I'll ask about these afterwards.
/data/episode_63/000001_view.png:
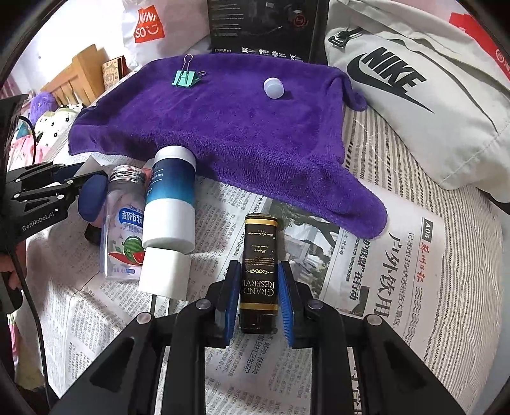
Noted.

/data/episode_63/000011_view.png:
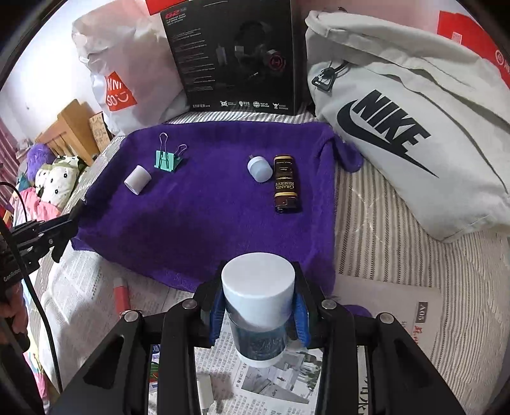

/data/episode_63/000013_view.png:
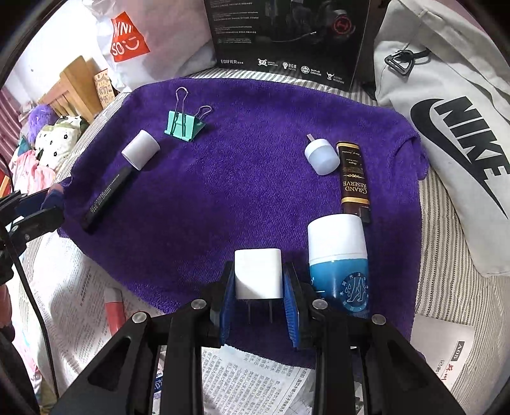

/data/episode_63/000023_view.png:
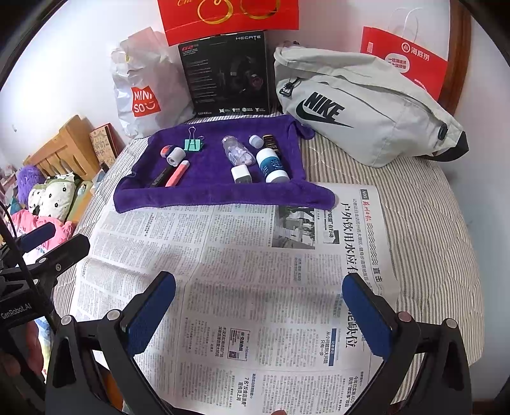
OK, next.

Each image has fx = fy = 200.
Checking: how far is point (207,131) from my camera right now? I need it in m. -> 0.419 m
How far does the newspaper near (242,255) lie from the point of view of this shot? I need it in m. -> 0.265 m
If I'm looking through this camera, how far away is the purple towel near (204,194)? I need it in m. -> 0.301 m
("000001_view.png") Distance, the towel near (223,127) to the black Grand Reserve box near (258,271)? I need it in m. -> 0.145 m
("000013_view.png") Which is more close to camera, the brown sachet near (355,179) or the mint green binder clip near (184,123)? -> the brown sachet
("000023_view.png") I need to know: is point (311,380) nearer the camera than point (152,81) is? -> yes
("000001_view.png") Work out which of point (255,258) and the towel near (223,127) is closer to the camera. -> point (255,258)
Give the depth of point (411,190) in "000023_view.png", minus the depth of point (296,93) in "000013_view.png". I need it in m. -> 0.146 m
